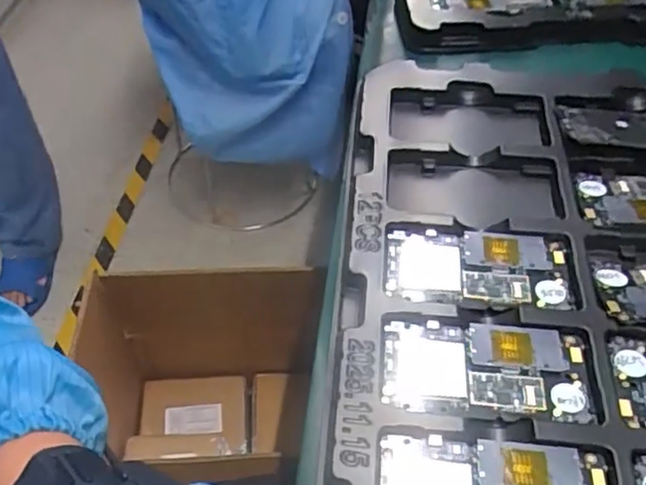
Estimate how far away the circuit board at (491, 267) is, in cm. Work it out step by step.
Edges: (384, 261), (572, 279)
Real size ≈ 13.5 cm
Size in the image = √((572 − 384)² + (279 − 261)²) = 189 px
Focal length ≈ 630 px
Depth = focal length × real size / size in the image = 630 × 13.5 / 189 = 45.0 cm
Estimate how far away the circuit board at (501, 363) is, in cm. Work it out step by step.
Edges: (381, 361), (588, 377)
Real size ≈ 13.1 cm
Size in the image = √((588 − 381)² + (377 − 361)²) = 208 px
Depth = focal length × real size / size in the image = 630 × 13.1 / 208 = 39.7 cm
